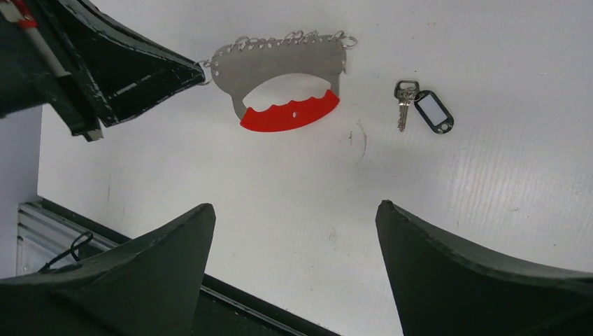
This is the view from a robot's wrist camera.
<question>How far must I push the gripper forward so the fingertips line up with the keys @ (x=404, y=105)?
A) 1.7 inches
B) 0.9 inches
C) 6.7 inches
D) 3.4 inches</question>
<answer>C</answer>
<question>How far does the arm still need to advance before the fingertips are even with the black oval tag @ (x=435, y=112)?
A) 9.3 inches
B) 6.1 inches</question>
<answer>B</answer>
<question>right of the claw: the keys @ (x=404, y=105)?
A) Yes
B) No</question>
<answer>A</answer>
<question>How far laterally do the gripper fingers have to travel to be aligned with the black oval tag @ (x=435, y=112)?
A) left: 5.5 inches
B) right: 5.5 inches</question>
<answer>B</answer>
